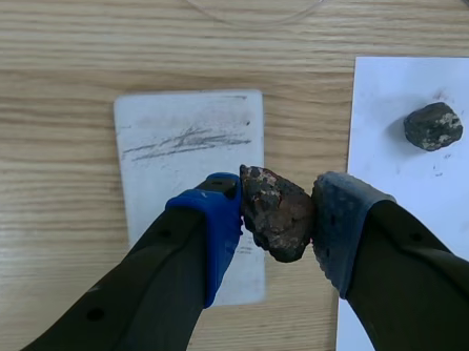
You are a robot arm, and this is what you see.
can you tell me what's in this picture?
a gripper with blue-padded fingers is holding a dark rock over a marked white tile on a wooden surface, with another dark rock on white paper to the right.

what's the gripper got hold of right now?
a dark brownish rock

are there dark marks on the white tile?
yes, there are some dark streaks across the tile.

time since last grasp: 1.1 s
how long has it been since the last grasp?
1.1 s

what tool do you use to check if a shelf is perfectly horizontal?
a spirit level

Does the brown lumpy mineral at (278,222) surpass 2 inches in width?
No

